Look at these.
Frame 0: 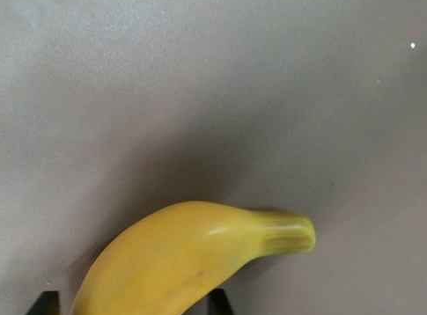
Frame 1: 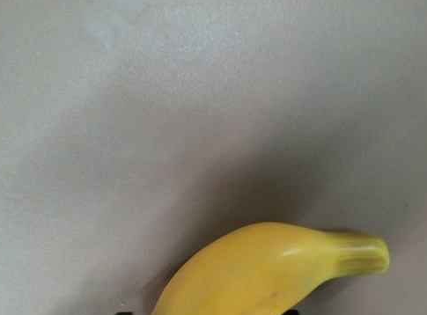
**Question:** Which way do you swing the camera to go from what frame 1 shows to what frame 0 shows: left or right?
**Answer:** right

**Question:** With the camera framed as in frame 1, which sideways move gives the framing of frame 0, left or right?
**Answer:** right

